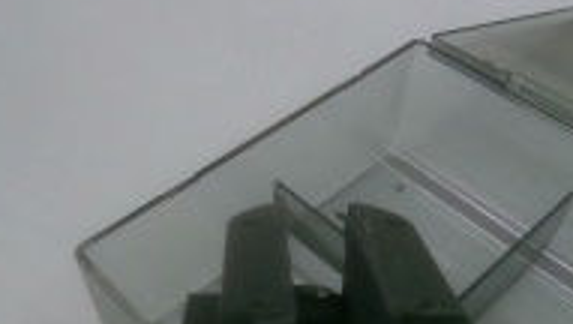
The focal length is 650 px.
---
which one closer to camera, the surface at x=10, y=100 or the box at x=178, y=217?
It looks like the box at x=178, y=217 is nearer.
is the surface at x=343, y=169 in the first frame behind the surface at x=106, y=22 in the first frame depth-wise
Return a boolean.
False
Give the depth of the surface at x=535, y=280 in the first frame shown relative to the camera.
It's about 19.4 centimetres away.
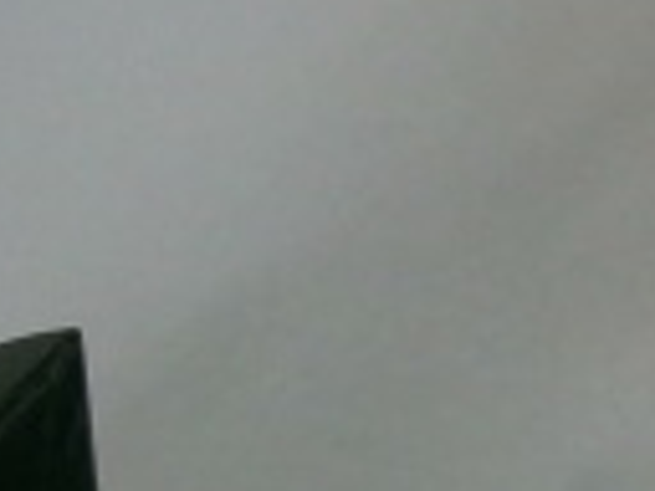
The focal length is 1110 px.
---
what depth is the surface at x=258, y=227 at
About 18.2 centimetres from the camera.
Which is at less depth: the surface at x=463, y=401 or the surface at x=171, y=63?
Looks like the surface at x=463, y=401.
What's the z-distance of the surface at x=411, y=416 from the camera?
Somewhere near 15.7 centimetres.
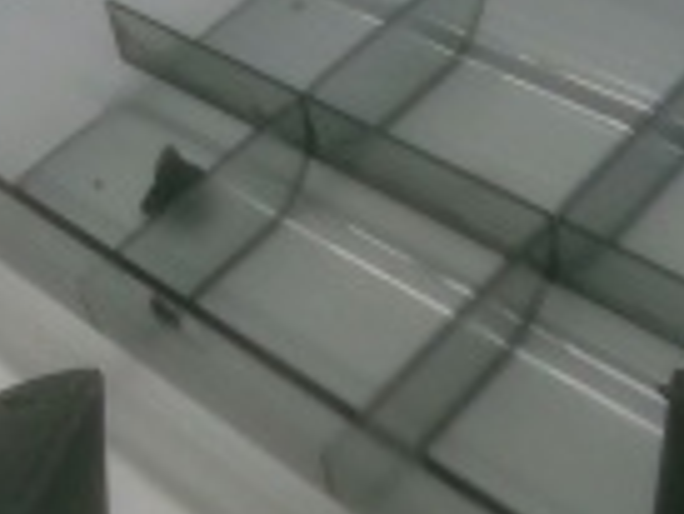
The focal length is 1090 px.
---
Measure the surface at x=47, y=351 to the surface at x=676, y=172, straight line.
Straight line: 13.2 centimetres.
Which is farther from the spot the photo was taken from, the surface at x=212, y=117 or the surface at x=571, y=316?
That's the surface at x=212, y=117.
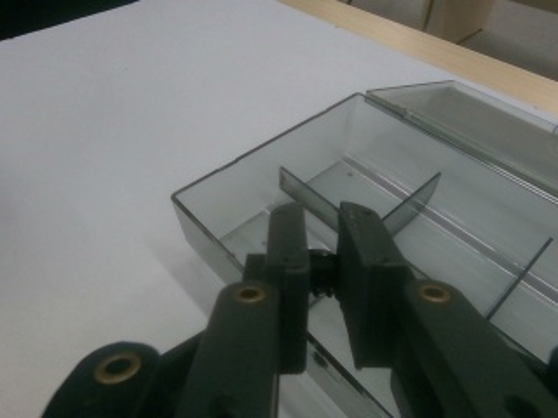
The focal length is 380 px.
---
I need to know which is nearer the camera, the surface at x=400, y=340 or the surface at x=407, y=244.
Should be the surface at x=400, y=340.
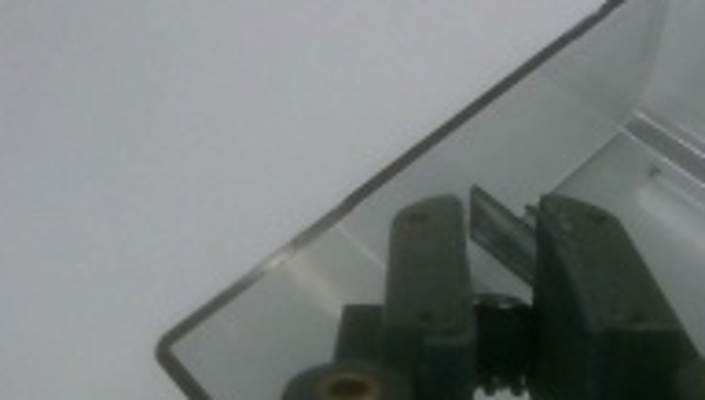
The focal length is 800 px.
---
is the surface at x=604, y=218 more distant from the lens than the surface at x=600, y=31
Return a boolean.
False
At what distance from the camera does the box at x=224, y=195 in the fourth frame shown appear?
Estimated at 18.4 centimetres.
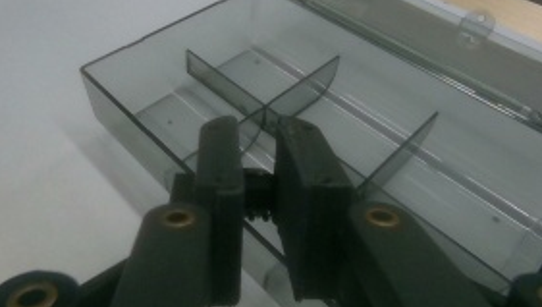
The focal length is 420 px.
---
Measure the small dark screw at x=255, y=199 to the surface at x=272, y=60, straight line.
About 17.5 centimetres, straight-line.
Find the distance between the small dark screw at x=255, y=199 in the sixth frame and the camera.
10.4 centimetres or so.
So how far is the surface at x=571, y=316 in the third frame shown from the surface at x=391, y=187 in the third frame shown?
Close to 4.7 centimetres.
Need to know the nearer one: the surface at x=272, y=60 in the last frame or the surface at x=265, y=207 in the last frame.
The surface at x=265, y=207 in the last frame is in front.
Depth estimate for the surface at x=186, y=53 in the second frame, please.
Somewhere near 20.8 centimetres.
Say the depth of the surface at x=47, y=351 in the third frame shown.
That's 21.7 centimetres.
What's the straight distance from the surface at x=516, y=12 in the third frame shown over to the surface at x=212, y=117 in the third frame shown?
Around 7.4 centimetres, point to point.
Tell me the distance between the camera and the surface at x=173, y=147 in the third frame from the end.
I'd estimate 25.6 centimetres.
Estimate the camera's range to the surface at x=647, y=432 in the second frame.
Around 14.6 centimetres.
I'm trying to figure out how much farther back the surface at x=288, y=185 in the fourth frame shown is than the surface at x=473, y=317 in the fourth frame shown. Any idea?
The surface at x=288, y=185 in the fourth frame shown is 14.3 centimetres farther back.
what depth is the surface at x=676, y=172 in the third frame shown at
22.5 centimetres from the camera.
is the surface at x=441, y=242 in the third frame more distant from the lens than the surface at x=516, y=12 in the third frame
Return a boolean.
False
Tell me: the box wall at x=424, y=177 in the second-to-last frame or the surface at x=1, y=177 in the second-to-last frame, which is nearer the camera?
The nearer one is the box wall at x=424, y=177 in the second-to-last frame.
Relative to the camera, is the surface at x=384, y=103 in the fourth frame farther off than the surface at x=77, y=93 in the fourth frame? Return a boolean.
False
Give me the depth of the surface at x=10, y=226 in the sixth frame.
Roughly 17.7 centimetres from the viewpoint.
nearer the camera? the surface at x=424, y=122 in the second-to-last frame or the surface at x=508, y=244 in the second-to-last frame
Should be the surface at x=508, y=244 in the second-to-last frame.
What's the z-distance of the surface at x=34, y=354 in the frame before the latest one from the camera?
Looks like 16.7 centimetres.
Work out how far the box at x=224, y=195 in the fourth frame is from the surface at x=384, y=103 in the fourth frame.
I get 10.4 centimetres.
